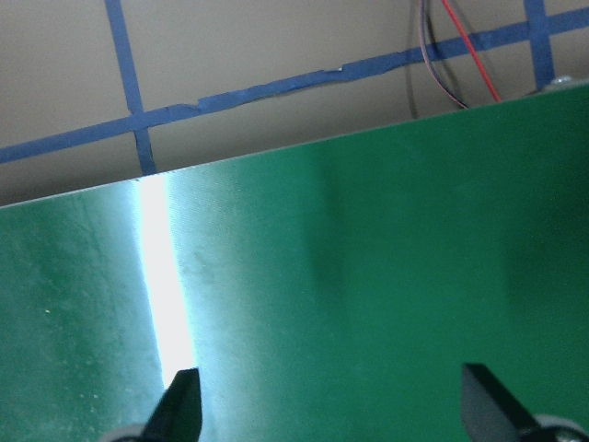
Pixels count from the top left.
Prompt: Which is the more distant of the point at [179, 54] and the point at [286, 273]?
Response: the point at [179, 54]

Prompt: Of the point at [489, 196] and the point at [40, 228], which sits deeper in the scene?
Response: the point at [40, 228]

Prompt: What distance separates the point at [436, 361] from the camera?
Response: 18.4 cm

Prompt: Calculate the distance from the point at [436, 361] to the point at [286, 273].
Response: 7.6 cm

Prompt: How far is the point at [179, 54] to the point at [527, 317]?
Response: 23.4 cm

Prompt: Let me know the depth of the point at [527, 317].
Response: 17.7 cm

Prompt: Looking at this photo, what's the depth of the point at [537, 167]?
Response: 17.2 cm

